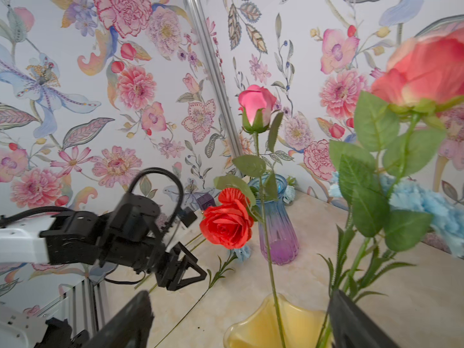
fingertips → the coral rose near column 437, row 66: 218 mm.
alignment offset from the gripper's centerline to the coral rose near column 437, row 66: Right: 153 mm / up: 90 mm.
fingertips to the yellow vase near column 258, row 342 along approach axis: 97 mm.
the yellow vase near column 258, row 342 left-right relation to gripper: Right.
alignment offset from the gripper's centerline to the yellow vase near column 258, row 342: Right: 22 mm / down: 202 mm.
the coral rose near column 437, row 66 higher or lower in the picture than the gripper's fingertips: Higher.
